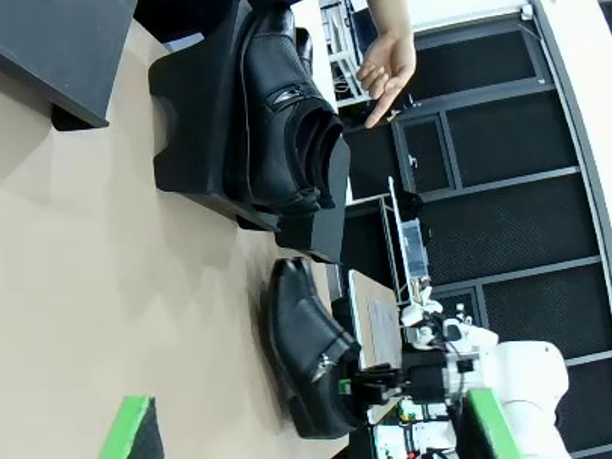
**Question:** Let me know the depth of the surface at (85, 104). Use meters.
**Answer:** 0.37

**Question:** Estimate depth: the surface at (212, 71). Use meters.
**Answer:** 0.58

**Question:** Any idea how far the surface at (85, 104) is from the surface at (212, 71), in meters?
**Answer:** 0.24

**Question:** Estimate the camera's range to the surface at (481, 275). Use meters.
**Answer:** 4.72

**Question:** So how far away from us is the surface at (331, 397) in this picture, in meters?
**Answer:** 0.74

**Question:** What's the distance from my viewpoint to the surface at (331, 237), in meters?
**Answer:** 1.04

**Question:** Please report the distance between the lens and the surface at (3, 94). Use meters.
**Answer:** 0.37

